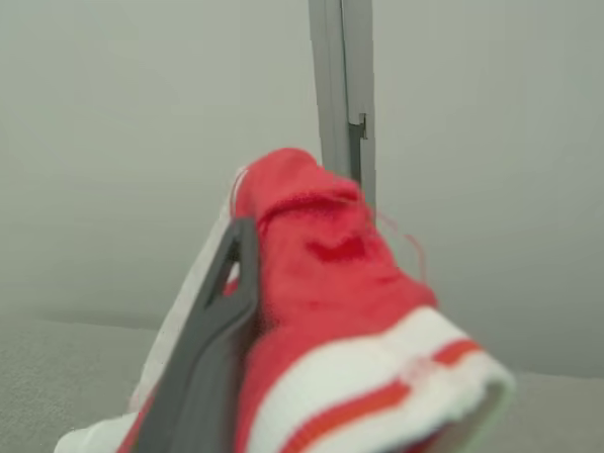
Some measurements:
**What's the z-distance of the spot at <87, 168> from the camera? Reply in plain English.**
The depth is 74.4 centimeters.

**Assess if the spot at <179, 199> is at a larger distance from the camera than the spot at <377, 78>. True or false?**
true

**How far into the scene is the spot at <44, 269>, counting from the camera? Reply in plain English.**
Somewhere near 89.6 centimeters.

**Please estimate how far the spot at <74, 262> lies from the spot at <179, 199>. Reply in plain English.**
It's about 27.9 centimeters.

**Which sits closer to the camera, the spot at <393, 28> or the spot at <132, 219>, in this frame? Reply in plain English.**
The spot at <393, 28> is closer.

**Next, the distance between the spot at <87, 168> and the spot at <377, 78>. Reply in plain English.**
About 46.0 centimeters.

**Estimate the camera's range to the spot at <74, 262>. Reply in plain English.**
Somewhere near 86.2 centimeters.

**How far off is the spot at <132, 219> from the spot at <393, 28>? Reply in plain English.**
About 48.6 centimeters apart.

